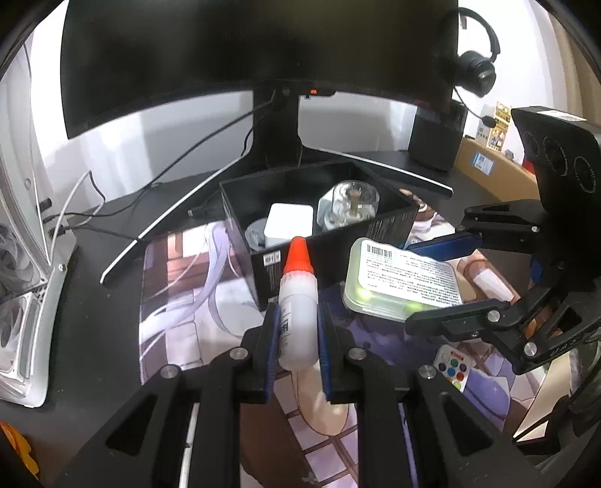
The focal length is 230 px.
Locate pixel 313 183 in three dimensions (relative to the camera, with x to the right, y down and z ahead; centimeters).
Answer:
(1.8, -8.1, 27.5)

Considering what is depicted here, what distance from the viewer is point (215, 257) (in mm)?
245

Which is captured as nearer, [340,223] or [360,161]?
[340,223]

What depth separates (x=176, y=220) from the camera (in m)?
0.29

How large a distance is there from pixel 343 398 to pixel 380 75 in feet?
1.18

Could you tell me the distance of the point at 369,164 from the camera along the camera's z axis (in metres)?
0.42

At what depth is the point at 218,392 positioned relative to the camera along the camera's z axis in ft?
0.19

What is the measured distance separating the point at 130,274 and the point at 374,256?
0.848ft

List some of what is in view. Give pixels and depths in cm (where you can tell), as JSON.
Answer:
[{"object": "glass dome", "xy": [349, 203]}, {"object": "printed desk mat", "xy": [184, 300], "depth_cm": 20.1}, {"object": "white block", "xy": [289, 223], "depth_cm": 21.8}, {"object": "orange cap", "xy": [298, 258], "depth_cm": 13.8}, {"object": "box", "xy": [271, 263], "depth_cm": 16.2}]

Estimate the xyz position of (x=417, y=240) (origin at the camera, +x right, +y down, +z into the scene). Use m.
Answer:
(0.158, -0.012, 0.277)

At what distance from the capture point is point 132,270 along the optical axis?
22.3 centimetres

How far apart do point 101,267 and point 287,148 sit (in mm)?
378

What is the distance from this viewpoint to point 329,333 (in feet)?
0.30

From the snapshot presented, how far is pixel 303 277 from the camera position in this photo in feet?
0.41

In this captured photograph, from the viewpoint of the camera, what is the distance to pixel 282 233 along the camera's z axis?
8.21 inches

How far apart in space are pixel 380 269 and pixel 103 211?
1.548 ft

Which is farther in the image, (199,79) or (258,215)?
(258,215)

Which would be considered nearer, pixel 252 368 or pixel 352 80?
pixel 252 368
